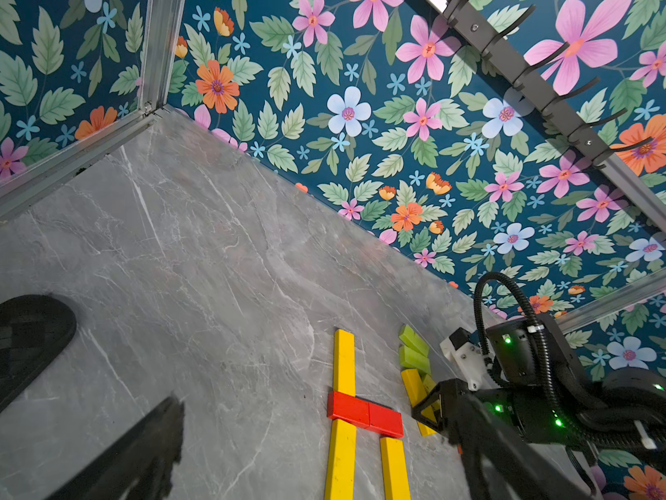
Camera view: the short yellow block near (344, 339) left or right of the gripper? right
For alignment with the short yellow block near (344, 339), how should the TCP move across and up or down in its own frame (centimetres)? 3.0 centimetres right and 21.9 centimetres down
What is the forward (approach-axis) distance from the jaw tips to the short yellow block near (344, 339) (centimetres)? ~26.6 centimetres
